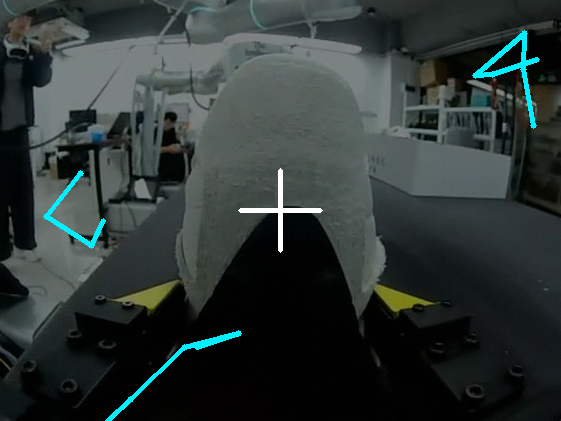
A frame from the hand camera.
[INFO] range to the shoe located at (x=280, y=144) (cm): 8
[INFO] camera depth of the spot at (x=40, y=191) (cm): 291
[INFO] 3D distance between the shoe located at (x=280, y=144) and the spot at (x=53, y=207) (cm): 342
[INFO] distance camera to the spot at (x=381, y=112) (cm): 482
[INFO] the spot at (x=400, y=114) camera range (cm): 474
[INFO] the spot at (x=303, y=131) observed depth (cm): 8
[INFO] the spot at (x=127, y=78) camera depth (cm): 406
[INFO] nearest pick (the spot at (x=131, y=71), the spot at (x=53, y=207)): spot at (x=53, y=207)
